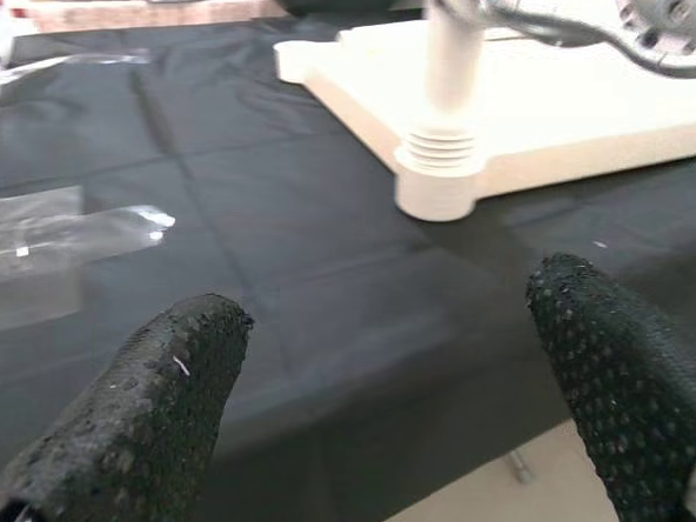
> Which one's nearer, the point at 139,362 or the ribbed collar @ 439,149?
The point at 139,362.
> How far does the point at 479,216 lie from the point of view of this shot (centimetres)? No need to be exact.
Approx. 32 centimetres.
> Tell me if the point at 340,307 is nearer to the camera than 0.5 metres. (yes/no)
Yes.
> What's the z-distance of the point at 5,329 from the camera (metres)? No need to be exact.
Approx. 0.24 metres.
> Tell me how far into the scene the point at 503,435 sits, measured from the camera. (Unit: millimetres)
Approx. 272 millimetres.
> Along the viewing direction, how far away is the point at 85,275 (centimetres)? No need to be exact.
Approx. 27 centimetres.
